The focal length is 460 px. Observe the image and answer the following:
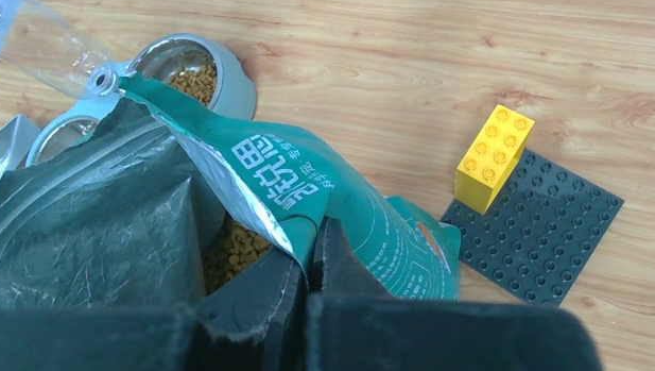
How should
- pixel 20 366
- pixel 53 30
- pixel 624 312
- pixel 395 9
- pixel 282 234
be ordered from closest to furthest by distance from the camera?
pixel 20 366
pixel 282 234
pixel 624 312
pixel 53 30
pixel 395 9

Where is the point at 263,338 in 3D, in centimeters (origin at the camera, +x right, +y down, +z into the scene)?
(-0.8, 2.0, 6.0)

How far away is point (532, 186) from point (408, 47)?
0.205 m

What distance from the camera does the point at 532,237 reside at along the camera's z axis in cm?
42.5

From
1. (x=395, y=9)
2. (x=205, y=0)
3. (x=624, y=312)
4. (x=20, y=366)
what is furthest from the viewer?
(x=205, y=0)

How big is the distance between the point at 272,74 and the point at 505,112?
294 millimetres

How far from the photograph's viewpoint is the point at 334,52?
53.7 cm

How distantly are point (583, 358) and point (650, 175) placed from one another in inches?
18.85

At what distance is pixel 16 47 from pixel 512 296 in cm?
52.9

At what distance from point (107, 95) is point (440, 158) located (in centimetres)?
39.3

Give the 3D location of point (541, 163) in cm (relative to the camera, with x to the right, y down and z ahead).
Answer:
(20.8, -2.2, 43.9)

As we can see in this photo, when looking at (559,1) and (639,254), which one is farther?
(559,1)

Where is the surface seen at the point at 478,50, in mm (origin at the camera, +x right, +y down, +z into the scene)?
(165, -147, 492)

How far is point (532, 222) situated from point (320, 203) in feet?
1.179

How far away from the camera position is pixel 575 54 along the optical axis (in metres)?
0.464

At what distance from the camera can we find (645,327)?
39.2cm

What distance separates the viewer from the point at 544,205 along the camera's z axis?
1.409ft

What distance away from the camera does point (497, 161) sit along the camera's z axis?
350 mm

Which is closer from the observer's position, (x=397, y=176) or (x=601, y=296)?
(x=601, y=296)

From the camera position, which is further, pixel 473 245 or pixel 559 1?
pixel 559 1

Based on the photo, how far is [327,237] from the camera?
0.393 feet

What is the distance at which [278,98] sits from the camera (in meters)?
0.541

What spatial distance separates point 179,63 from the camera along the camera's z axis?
553 millimetres
